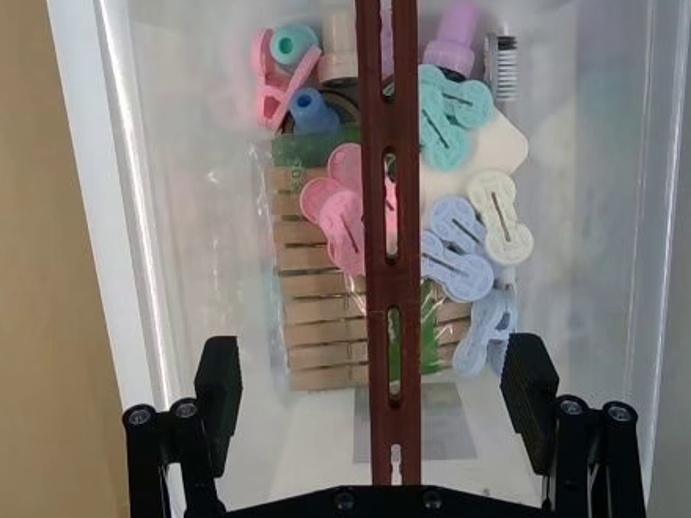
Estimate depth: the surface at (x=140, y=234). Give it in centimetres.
40.6
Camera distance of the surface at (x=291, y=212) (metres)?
0.364
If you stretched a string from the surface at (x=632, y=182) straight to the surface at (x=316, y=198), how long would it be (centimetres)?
19.6
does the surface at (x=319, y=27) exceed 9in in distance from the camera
Yes
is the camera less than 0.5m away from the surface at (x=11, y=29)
Yes
